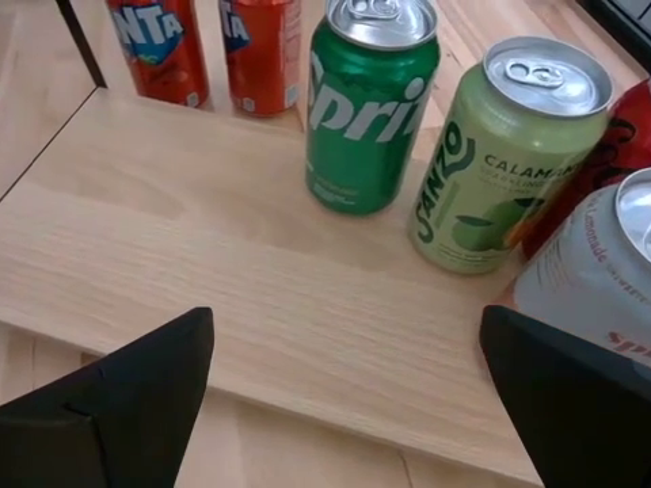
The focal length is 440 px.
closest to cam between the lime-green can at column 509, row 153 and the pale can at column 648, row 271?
The pale can
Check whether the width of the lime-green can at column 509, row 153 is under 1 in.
No
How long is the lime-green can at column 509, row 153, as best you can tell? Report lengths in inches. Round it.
Roughly 5 in
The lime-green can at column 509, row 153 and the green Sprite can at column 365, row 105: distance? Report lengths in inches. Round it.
Roughly 3 in
